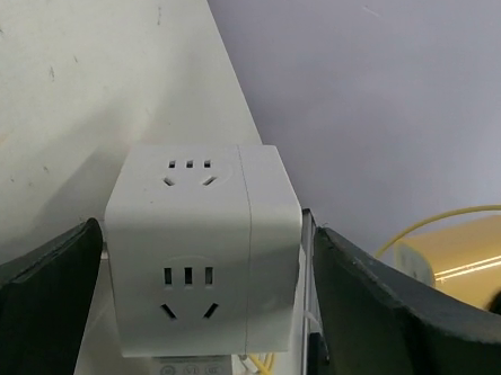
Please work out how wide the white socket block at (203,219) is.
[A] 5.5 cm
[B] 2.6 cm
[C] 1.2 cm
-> [A]
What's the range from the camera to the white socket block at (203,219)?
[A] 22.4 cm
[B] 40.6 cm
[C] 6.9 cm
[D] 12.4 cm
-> [D]
